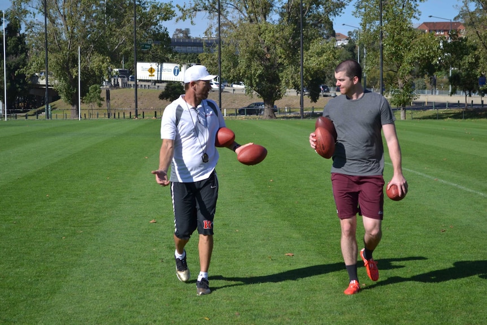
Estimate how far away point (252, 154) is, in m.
6.10
